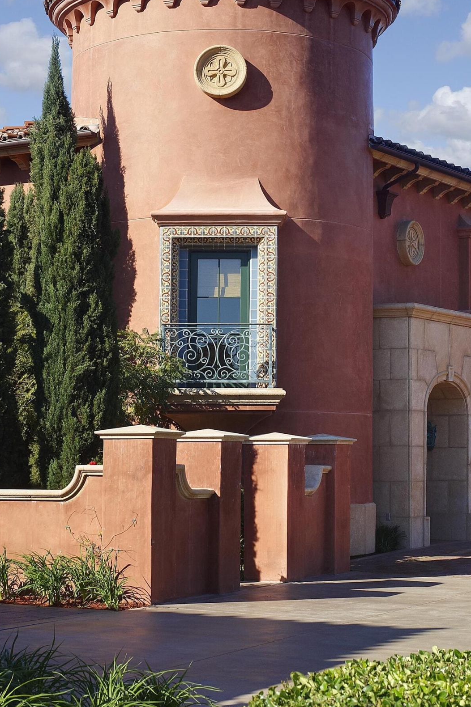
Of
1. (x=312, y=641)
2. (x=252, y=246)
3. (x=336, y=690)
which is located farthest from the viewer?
(x=252, y=246)

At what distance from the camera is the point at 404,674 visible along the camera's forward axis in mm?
5638

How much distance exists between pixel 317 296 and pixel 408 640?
969 centimetres

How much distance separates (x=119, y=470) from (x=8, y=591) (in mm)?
2011

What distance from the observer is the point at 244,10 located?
19.7 metres

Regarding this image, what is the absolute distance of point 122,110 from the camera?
20.2m

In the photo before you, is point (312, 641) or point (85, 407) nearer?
point (312, 641)

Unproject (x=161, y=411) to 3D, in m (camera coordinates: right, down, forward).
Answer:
(-1.19, 0.93, 19.24)

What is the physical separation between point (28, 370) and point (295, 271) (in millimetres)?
4696

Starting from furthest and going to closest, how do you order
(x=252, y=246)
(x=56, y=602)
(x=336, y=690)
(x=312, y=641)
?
(x=252, y=246), (x=56, y=602), (x=312, y=641), (x=336, y=690)

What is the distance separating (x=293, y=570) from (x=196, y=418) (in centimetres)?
378

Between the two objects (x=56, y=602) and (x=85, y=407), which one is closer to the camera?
(x=56, y=602)

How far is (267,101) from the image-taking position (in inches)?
777

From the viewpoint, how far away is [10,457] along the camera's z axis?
17.9 m

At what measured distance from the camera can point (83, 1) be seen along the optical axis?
20.8 metres

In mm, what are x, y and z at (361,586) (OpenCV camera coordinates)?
(1679, 3092, 16011)

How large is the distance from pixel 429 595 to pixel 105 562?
4.00 m

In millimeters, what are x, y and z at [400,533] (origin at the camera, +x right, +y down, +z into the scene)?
(2946, 3210, 21435)

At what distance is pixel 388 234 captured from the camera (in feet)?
74.7

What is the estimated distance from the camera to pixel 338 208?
20314mm

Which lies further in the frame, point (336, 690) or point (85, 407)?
point (85, 407)

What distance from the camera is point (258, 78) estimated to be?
1969 centimetres

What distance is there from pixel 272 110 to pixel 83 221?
404cm
